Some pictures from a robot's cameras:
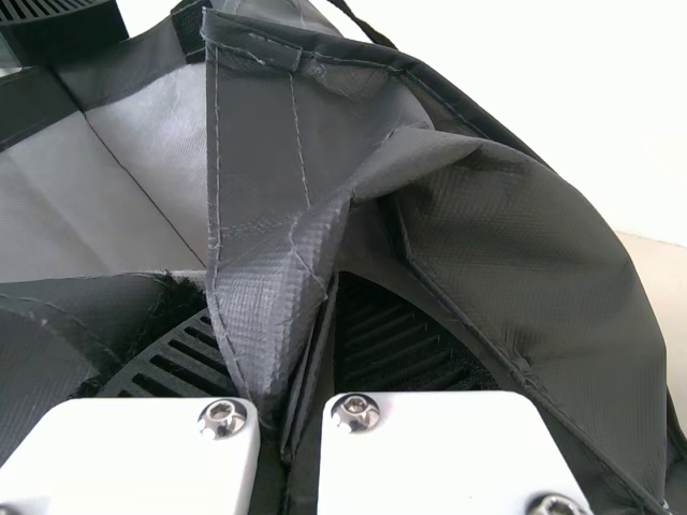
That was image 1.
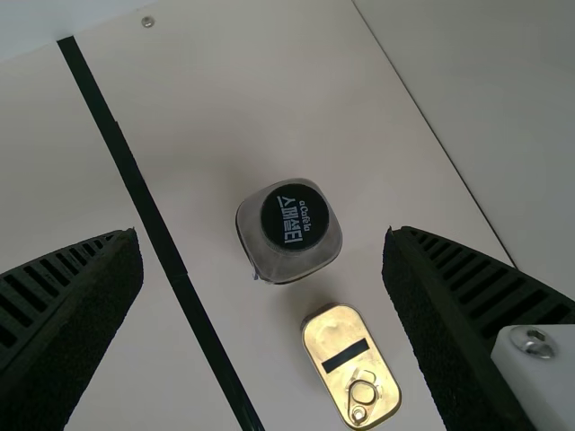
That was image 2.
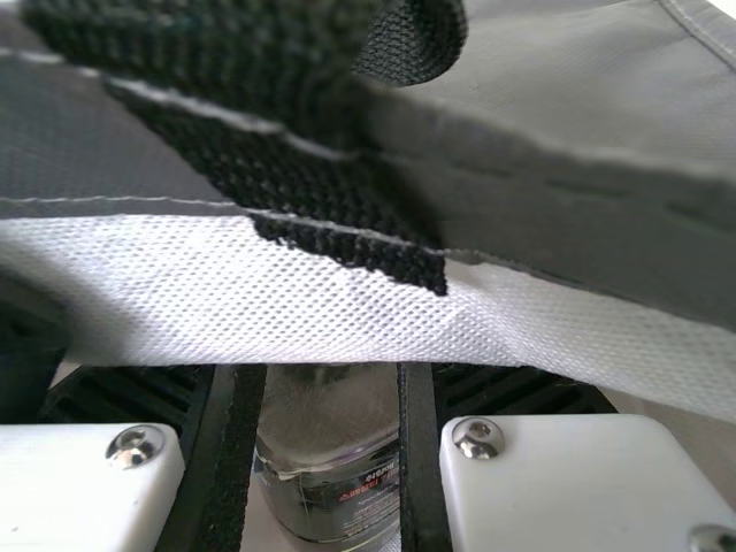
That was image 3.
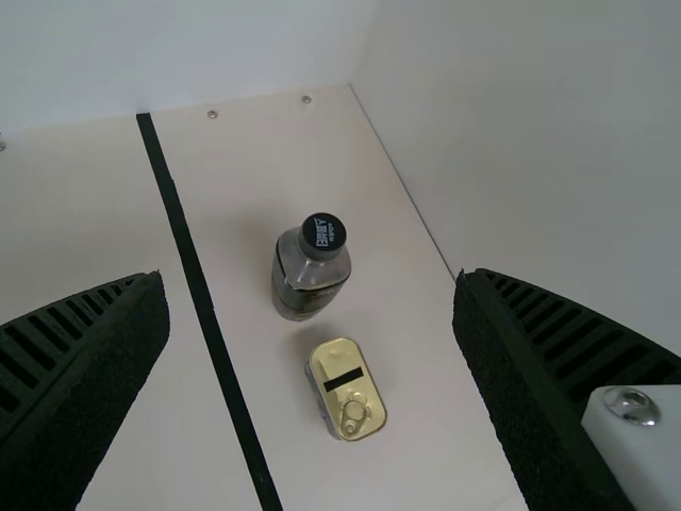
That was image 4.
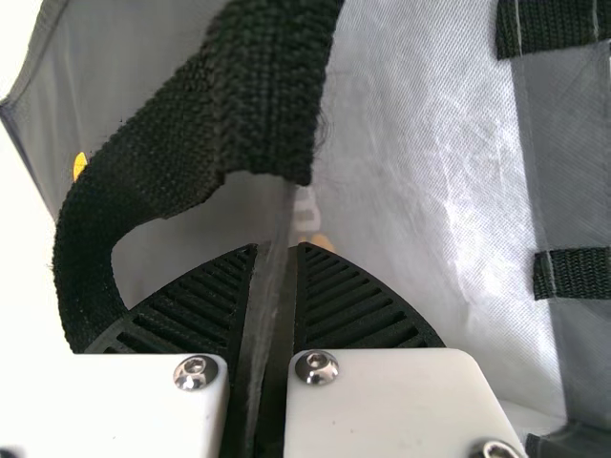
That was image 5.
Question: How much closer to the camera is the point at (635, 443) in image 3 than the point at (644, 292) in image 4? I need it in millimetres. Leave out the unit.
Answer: 278

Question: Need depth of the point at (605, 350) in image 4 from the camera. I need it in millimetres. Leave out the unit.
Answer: 76

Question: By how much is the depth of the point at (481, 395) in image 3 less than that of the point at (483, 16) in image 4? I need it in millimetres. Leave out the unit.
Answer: 327

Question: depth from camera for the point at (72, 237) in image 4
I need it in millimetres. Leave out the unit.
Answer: 468

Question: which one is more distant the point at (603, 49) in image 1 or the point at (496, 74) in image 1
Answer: point at (496, 74) in image 1

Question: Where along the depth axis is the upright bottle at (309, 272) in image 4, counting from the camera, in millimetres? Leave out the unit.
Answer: 374

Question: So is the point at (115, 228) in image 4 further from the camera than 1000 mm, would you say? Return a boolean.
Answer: false

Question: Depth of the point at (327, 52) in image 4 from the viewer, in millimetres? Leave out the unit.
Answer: 602

